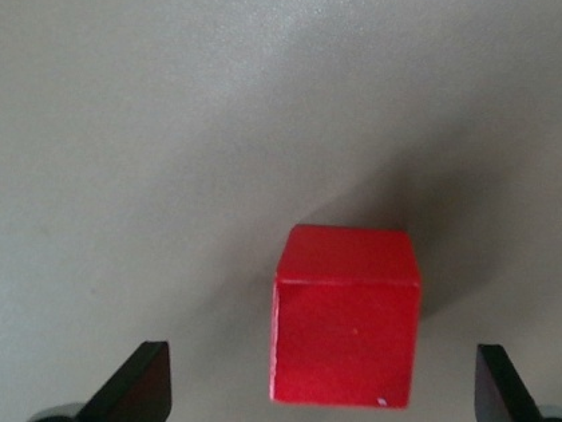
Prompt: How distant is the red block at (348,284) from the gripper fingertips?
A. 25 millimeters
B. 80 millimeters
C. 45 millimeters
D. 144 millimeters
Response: A

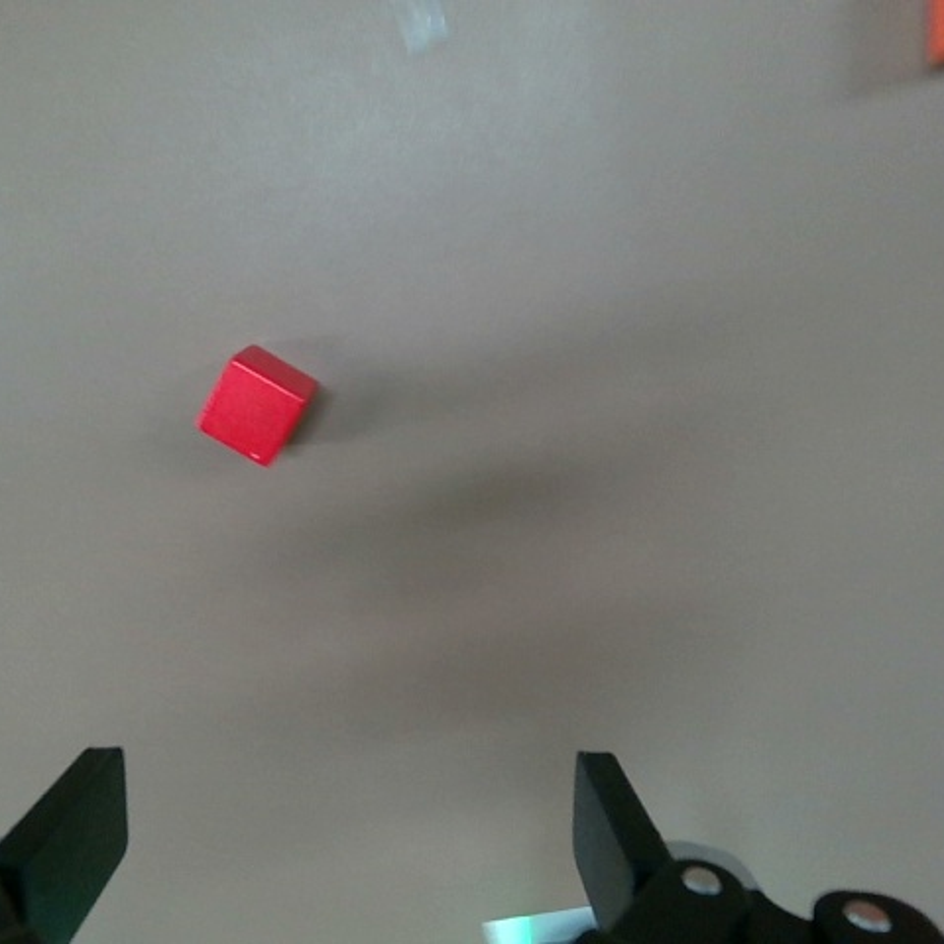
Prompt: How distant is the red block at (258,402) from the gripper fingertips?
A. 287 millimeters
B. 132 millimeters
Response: A

